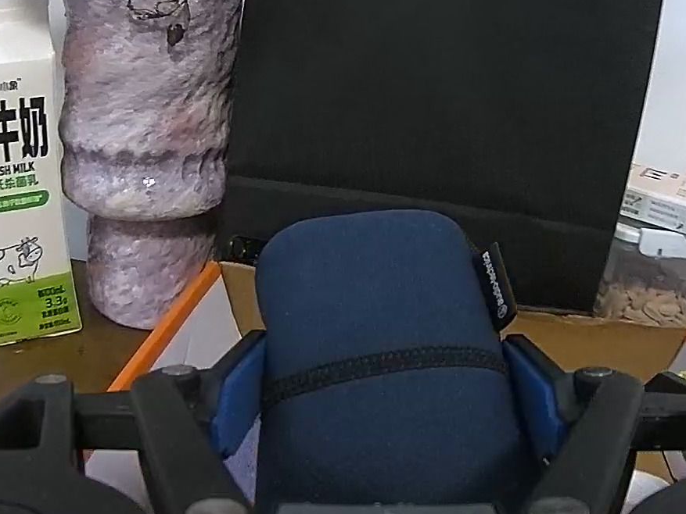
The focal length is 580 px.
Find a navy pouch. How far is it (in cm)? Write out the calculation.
Pixel: (381, 305)
Edges: (265, 361), (504, 355)
Span in pixels = √((504 − 265)² + (361 − 355)²) = 239 px
Physical span ≈ 5.7 cm
Depth = focal length × physical span / span in pixels = 580 × 5.7 / 239 = 13.8 cm
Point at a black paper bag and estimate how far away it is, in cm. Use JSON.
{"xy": [455, 87], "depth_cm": 34.0}
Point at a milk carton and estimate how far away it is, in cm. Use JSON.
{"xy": [13, 180], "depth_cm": 31.5}
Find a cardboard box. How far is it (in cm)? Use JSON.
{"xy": [612, 333], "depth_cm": 35.7}
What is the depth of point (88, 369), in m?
0.34
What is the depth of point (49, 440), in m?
0.07
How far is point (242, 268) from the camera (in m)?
0.36
